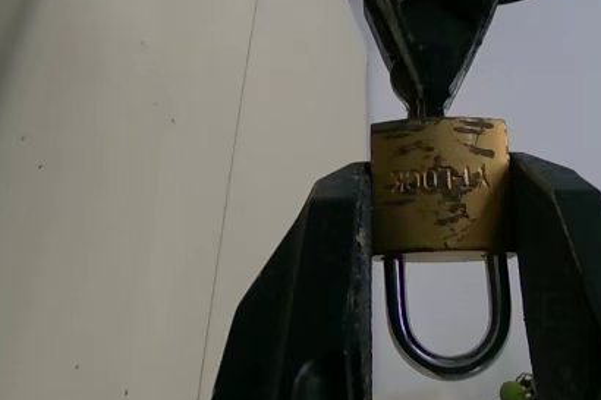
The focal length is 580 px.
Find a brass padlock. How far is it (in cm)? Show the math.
Pixel: (439, 186)
Endpoints: (439, 117), (441, 252)
Size in the image = sqrt((441 - 439)**2 + (252 - 117)**2) = 135 px
True size ~ 2.2 cm
Distance from the camera = focal length * true size / size in the image = 580 * 2.2 / 135 = 9.5 cm
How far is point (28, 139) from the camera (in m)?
0.219
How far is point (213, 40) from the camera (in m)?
0.384
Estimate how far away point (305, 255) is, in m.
0.070
